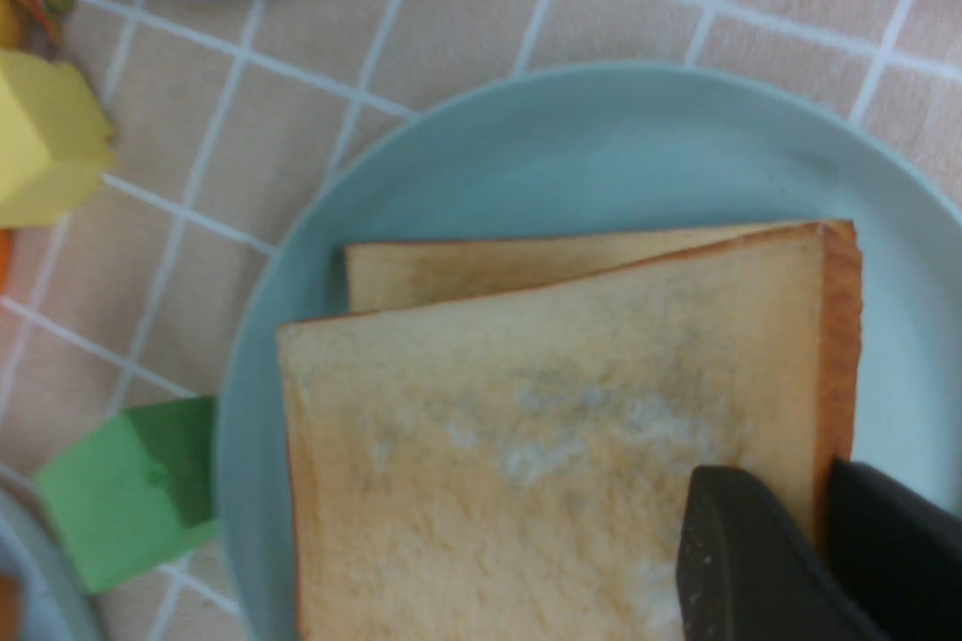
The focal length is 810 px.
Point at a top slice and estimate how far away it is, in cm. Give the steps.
Position in the image: (509, 418)
Opposite edges: (291, 464), (852, 422)
Size in the image = √((852 - 291)² + (464 - 422)²) = 563 px
Physical size ≈ 9.7 cm
Distance from the camera = focal length · physical size / size in the image = 810 · 9.7 / 563 = 14.0 cm
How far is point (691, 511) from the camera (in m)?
0.114
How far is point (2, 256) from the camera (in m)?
0.261
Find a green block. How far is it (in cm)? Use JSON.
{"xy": [124, 486], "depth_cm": 21.1}
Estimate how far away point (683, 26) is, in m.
0.212
